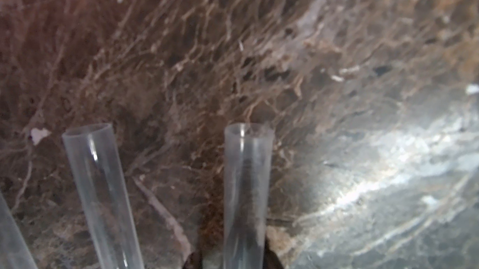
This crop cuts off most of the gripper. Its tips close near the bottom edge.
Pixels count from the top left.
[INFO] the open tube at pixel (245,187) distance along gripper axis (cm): 0.7
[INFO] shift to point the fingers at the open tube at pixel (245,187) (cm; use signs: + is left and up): [-0.6, 3.0]
